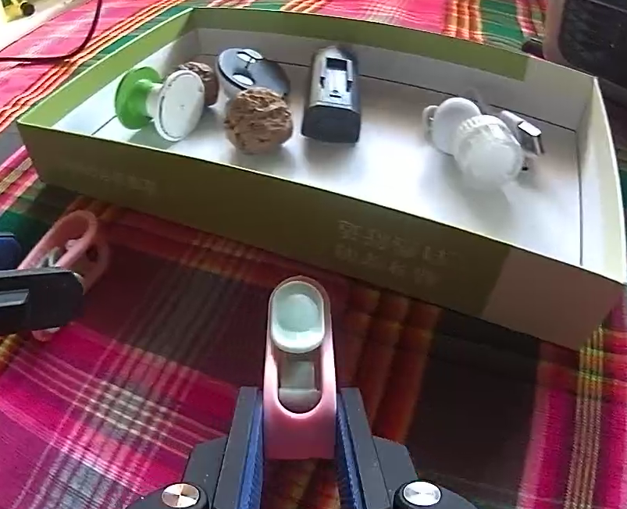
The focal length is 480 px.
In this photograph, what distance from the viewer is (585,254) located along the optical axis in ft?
0.54

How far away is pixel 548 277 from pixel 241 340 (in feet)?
0.31

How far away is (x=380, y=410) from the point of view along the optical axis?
0.430ft

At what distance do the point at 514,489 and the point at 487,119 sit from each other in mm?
140

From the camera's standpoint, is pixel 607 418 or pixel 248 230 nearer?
pixel 607 418

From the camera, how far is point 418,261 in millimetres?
141

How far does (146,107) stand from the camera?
0.686ft

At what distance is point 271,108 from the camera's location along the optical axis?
0.629 feet

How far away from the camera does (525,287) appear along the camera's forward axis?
0.13 m

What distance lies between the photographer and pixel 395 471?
8.4cm

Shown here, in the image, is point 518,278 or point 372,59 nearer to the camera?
point 518,278

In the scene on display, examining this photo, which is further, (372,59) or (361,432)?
(372,59)

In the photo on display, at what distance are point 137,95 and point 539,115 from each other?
0.20m

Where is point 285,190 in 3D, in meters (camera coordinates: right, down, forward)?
(-0.008, -0.019, 0.143)

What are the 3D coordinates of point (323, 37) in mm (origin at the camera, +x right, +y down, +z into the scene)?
(7, -122, 252)

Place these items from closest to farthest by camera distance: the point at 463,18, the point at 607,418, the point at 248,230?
the point at 607,418 → the point at 248,230 → the point at 463,18

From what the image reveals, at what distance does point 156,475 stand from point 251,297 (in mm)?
66

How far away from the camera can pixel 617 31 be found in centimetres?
22.6

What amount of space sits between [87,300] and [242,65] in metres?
0.14

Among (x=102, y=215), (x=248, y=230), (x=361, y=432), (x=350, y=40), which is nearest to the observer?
(x=361, y=432)

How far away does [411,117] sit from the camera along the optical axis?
0.23 metres

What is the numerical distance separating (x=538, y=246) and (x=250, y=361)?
115mm

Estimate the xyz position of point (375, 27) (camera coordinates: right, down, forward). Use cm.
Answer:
(3.4, -12.2, 23.7)
